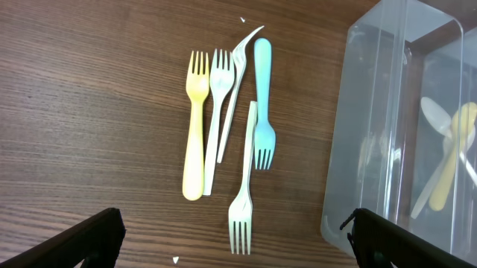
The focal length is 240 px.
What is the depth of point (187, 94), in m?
0.268
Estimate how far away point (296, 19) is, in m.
0.317
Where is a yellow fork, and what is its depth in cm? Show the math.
Location: (197, 74)
Edges: (193, 200), (198, 57)
Apparent span = sqrt((198 - 193)^2 + (200 - 57)^2) = 143 px
True span: about 15.9 cm
Depth = focal length * true span / apparent span = 240 * 15.9 / 143 = 26.7 cm
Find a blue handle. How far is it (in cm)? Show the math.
Location: (262, 51)
Edges: (263, 38), (263, 120)
Apparent span = 120 - 38 = 82 px
True span: about 10.1 cm
Depth = focal length * true span / apparent span = 240 * 10.1 / 82 = 29.6 cm
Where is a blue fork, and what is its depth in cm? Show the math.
Location: (265, 137)
Edges: (264, 39), (264, 169)
Apparent span = 169 - 39 = 130 px
True span: about 15.7 cm
Depth = focal length * true span / apparent span = 240 * 15.7 / 130 = 29.0 cm
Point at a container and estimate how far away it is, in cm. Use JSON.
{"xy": [411, 53], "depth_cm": 35.7}
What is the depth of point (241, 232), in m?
0.263
